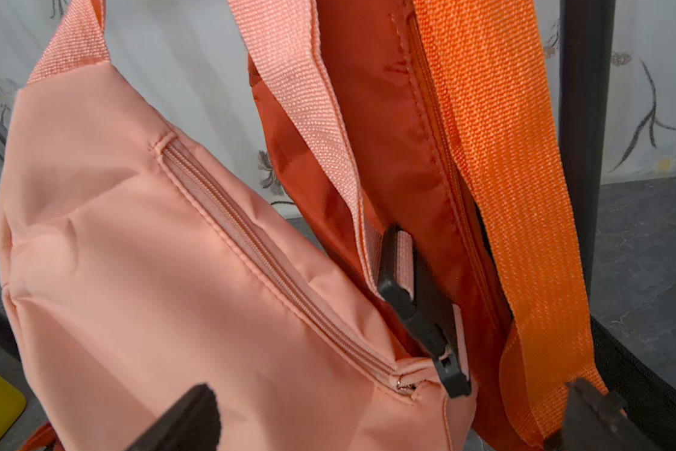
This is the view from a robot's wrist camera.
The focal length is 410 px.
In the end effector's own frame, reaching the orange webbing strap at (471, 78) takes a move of 2.5 centimeters right, 5.8 centimeters up and 5.8 centimeters forward.
